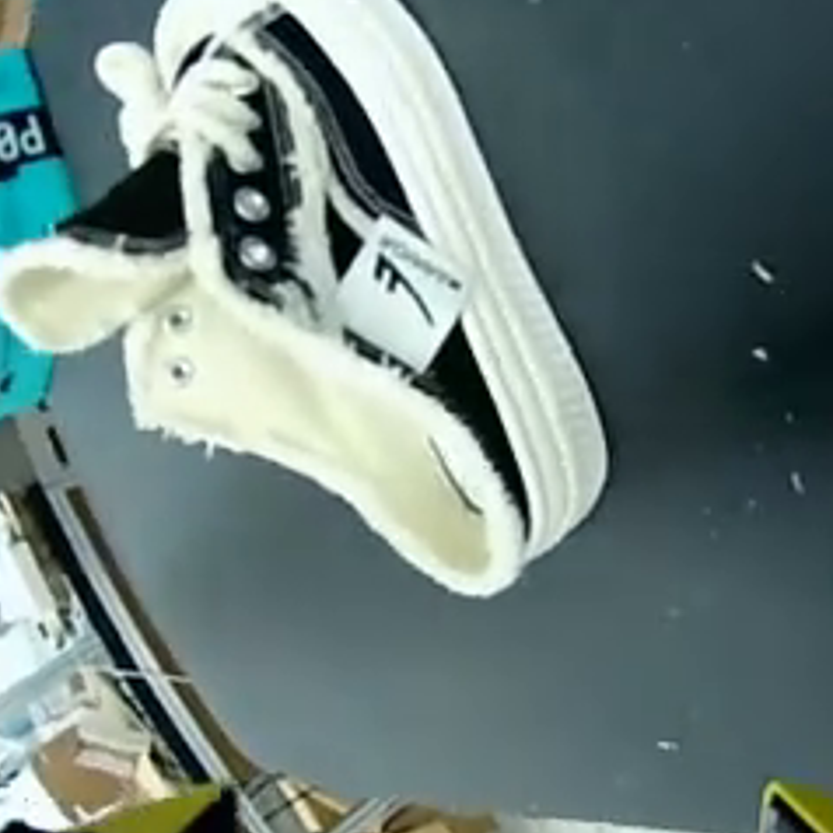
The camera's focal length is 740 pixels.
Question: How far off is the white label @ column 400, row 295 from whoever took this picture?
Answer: approx. 7.9 inches

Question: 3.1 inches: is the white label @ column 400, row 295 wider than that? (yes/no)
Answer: no

